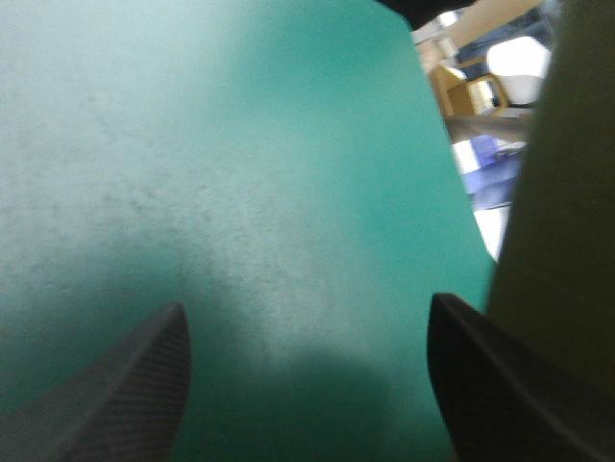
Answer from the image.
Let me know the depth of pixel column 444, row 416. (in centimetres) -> Roughly 10.9 cm.
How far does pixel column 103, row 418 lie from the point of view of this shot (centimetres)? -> Roughly 7.3 cm.
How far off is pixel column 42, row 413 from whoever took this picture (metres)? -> Roughly 0.072 m.
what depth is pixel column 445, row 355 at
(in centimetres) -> Roughly 10.6 cm.
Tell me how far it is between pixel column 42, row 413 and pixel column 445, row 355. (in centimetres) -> Roughly 7.8 cm.
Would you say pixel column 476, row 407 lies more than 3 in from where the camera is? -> Yes.
